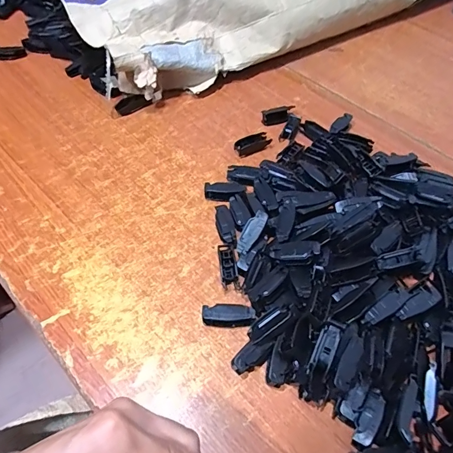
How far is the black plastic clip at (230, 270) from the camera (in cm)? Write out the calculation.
Endpoints: (221, 244), (227, 288)
Physical span ≈ 4.5 cm
Span in the image = √((227 − 221)² + (288 − 244)²) = 44 px
Focal length ≈ 380 px
Depth = focal length × physical span ÷ span in the image = 380 × 4.5 ÷ 44 = 38.9 cm
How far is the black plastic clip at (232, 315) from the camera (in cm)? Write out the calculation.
Endpoints: (201, 315), (255, 315)
Physical span ≈ 5.1 cm
Span in the image = 255 − 201 = 54 px
Depth = focal length × physical span ÷ span in the image = 380 × 5.1 ÷ 54 = 35.9 cm
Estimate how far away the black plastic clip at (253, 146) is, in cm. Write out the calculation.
Endpoints: (236, 152), (271, 139)
Physical span ≈ 4.9 cm
Span in the image = √((271 − 236)² + (152 − 139)²) = 37 px
Depth = focal length × physical span ÷ span in the image = 380 × 4.9 ÷ 37 = 50.3 cm
